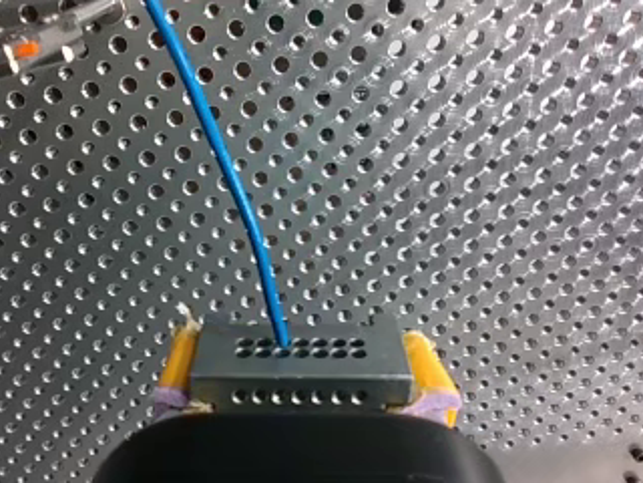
The connector near (302, 373) — depth?
1: 138 mm 2: 225 mm
Answer: 1: 138 mm
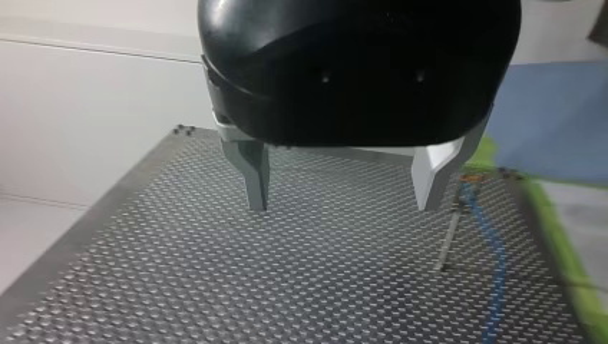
The thin post near (448, 238) — depth?
1: 243 mm 2: 476 mm 3: 340 mm 4: 667 mm
Answer: 4: 667 mm
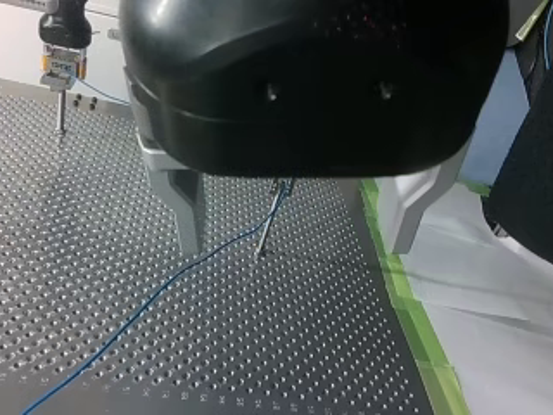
The slim leaning post near (272, 215) — depth?
1: 737 mm 2: 1091 mm
Answer: 1: 737 mm
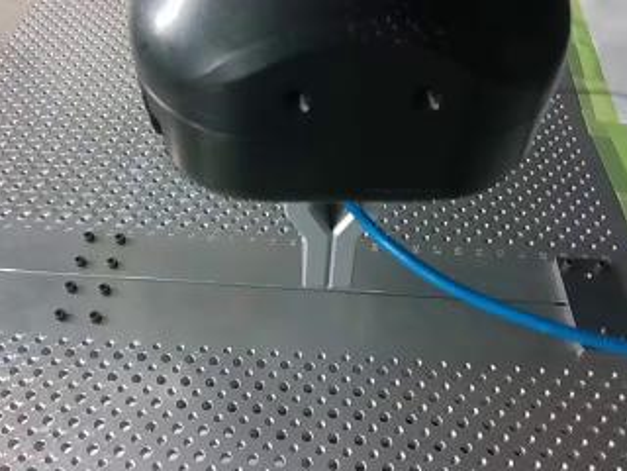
Point (183, 244) — depth?
1: 1003 mm 2: 568 mm 3: 182 mm 4: 322 mm
Answer: 2: 568 mm
